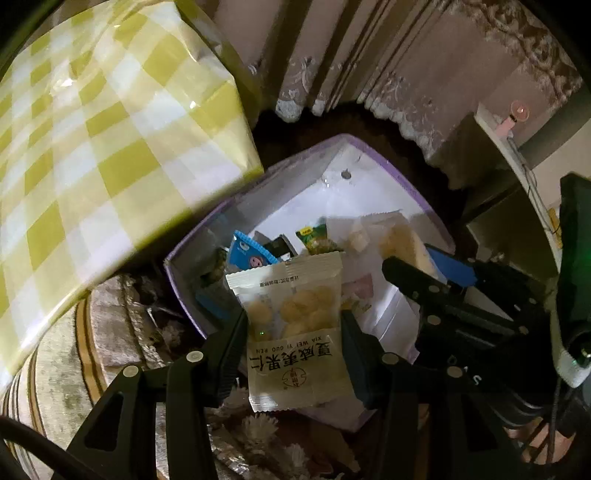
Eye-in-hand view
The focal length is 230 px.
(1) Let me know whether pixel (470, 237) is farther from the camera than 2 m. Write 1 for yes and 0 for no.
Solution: 0
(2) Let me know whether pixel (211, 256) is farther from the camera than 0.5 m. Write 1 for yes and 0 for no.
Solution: 0
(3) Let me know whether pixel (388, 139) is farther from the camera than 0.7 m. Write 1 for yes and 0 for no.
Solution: 1
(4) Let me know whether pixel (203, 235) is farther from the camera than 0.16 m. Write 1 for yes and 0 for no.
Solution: 1
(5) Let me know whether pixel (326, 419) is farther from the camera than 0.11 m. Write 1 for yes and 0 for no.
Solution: 1
